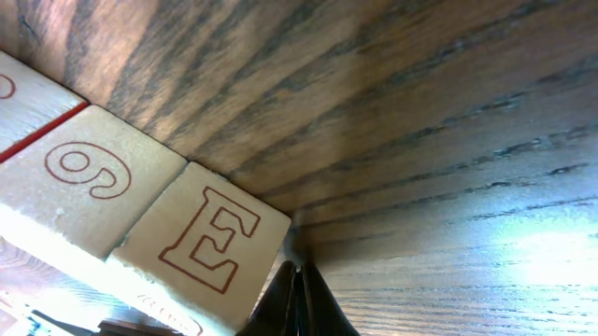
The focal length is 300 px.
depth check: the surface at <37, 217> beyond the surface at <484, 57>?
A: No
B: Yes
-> B: Yes
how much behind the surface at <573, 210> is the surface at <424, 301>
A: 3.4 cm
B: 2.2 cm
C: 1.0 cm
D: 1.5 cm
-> A: 3.4 cm
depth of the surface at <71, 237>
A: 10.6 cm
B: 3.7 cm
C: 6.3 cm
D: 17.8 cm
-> C: 6.3 cm
